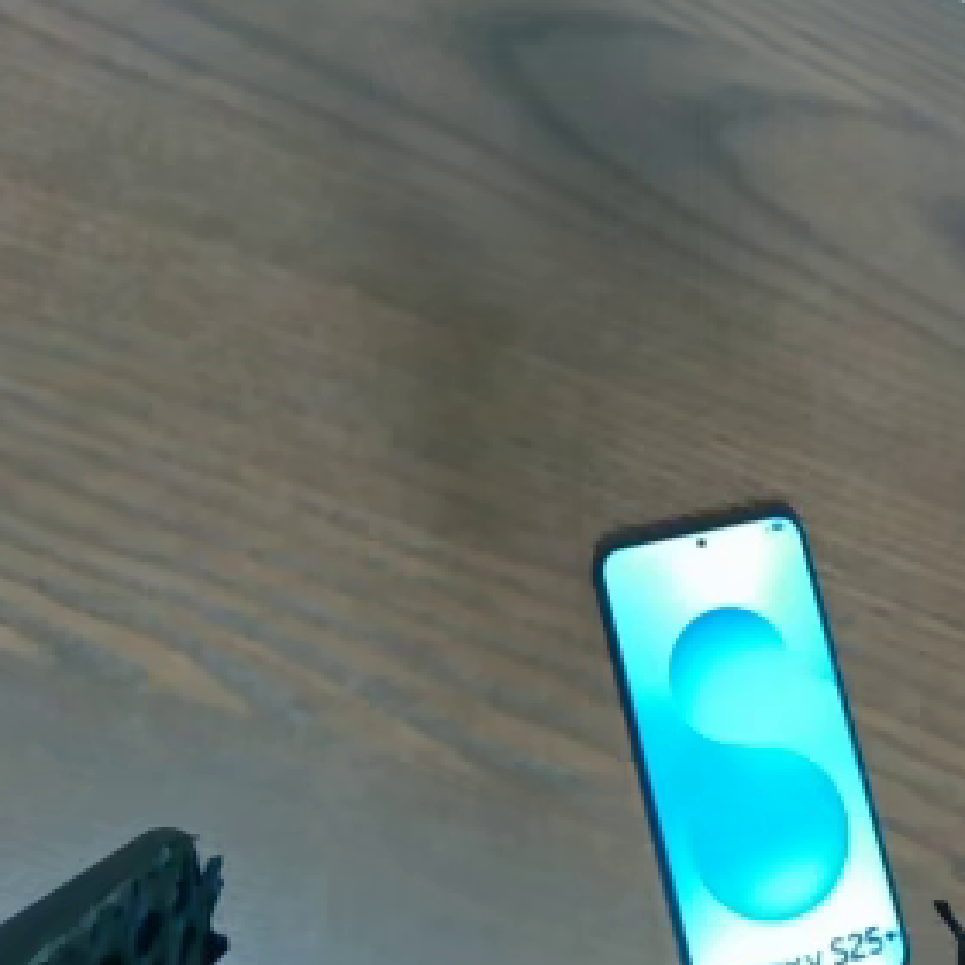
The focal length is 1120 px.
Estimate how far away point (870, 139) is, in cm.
43.9
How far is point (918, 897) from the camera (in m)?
0.378
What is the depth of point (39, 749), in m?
0.325
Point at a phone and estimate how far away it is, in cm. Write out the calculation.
Position in the image: (777, 877)
Opposite edges: (644, 789), (855, 738)
Span in pixels = √((855 − 644)² + (789 − 738)²) = 217 px
True span ≈ 7.4 cm
Distance from the camera = focal length × true span ÷ span in pixels = 1120 × 7.4 ÷ 217 = 38.2 cm
